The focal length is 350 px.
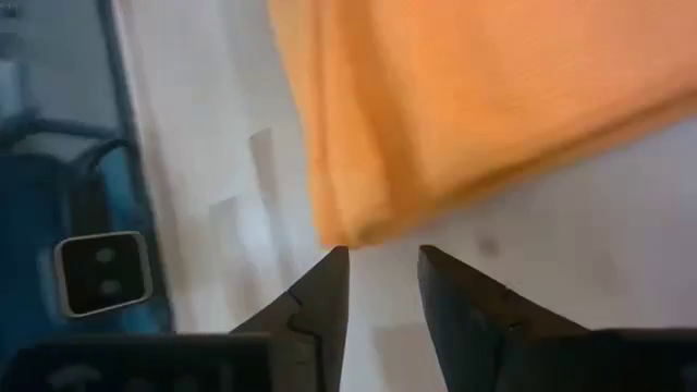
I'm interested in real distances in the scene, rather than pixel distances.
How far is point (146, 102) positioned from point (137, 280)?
0.112 m

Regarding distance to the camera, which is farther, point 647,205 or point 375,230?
point 375,230

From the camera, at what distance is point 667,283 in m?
0.094

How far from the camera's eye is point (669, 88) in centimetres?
8.9

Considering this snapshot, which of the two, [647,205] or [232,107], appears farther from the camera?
[232,107]

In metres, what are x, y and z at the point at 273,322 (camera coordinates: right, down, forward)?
(-0.013, 0.022, 0.061)

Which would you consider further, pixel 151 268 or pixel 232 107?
pixel 151 268

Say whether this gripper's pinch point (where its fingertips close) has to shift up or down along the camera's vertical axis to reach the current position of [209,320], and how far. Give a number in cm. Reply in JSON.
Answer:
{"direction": "down", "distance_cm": 5.2}

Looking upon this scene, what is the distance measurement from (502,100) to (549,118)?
0.57 inches

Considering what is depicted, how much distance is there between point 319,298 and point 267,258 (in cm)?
11.1

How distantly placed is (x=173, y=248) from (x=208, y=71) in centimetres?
10.8

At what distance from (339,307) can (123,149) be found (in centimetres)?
22.6

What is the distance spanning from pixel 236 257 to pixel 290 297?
12.6 centimetres

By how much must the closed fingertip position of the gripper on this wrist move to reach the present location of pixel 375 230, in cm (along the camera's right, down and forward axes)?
(-0.1, -0.6, 2.2)

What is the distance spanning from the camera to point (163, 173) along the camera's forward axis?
21.9cm

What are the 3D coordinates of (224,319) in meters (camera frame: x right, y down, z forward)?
(-0.069, 0.067, 0.194)

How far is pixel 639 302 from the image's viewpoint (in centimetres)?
9.7

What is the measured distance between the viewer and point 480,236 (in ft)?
0.392

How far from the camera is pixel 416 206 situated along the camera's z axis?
0.402 feet

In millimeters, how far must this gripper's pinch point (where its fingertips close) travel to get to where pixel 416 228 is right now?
27

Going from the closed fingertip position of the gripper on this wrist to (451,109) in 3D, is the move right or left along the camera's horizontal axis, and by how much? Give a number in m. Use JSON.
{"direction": "right", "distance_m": 0.023}

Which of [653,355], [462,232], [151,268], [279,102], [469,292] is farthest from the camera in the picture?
[151,268]

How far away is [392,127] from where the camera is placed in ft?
0.414

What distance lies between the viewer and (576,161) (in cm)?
10.4

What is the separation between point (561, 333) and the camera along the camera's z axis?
5.6 cm

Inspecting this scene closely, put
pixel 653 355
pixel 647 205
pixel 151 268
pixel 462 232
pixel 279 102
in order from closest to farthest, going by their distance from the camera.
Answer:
1. pixel 653 355
2. pixel 647 205
3. pixel 462 232
4. pixel 279 102
5. pixel 151 268

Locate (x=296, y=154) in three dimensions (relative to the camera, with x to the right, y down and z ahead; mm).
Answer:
(-24, -20, 161)
